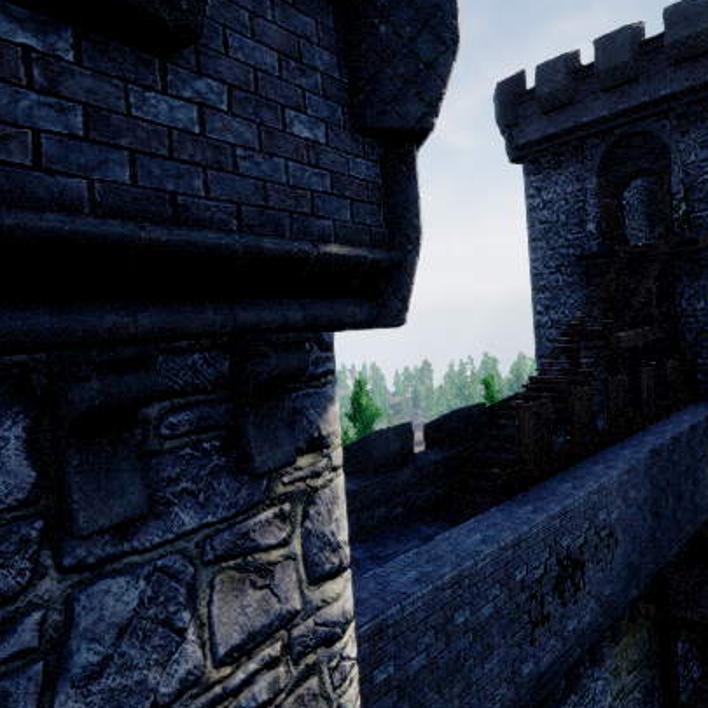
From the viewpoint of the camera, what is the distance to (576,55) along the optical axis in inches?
796

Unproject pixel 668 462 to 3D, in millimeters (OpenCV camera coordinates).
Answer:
(7810, 2669, 13175)

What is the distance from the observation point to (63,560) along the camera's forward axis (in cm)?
277

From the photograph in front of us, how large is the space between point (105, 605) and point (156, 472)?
0.64 metres

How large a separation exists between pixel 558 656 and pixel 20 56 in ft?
35.1

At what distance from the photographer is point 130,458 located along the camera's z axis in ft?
9.45

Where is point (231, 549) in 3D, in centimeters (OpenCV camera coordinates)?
(-70, 115, 350)

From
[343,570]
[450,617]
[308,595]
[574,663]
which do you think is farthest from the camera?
[574,663]

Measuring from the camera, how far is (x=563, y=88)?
19934 mm

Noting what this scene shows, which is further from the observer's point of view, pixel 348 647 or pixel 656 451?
pixel 656 451

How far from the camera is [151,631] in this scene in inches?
122

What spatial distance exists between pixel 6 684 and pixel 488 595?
6.86 metres

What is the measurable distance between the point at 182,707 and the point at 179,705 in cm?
3

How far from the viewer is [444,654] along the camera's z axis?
749 centimetres

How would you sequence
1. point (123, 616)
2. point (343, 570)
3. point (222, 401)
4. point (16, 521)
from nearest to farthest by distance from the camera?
1. point (16, 521)
2. point (123, 616)
3. point (222, 401)
4. point (343, 570)

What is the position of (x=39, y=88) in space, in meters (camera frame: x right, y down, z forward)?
(-1.17, -1.01, 2.22)

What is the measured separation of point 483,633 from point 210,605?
235 inches

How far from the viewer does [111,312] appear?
2.51m

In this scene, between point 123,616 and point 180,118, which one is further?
point 123,616

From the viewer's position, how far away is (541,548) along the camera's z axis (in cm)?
913

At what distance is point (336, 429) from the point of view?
4.37 meters

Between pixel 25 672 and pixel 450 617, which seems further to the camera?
pixel 450 617

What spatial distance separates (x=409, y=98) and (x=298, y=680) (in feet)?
13.0
